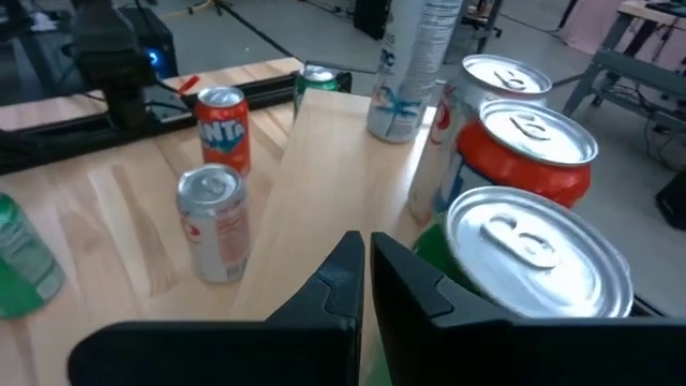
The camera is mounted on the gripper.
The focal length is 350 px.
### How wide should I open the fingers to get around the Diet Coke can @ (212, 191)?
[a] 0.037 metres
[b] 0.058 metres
[b]

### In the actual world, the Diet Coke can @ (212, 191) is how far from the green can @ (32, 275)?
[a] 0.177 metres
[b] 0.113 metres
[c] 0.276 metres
[a]

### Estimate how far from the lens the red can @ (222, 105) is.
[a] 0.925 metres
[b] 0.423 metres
[b]

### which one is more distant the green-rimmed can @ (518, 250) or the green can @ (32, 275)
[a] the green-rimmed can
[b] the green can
[b]

